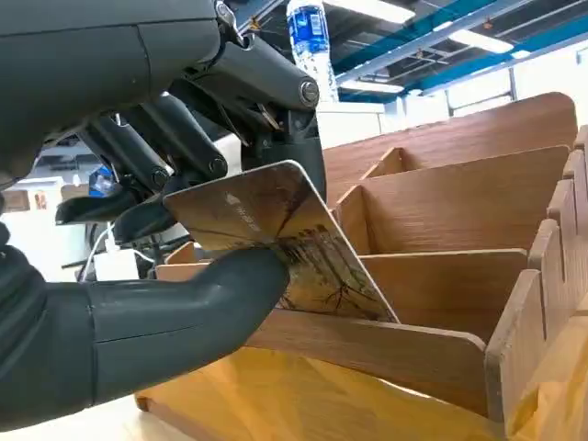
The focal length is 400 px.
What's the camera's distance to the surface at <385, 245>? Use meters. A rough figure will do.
0.21 m
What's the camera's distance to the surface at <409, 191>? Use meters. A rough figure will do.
0.19 m
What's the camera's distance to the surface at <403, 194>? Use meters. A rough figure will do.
0.20 m
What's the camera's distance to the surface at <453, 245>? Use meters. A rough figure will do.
0.19 m
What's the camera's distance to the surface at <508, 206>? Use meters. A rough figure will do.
0.17 m
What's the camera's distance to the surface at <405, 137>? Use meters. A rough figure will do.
0.24 m
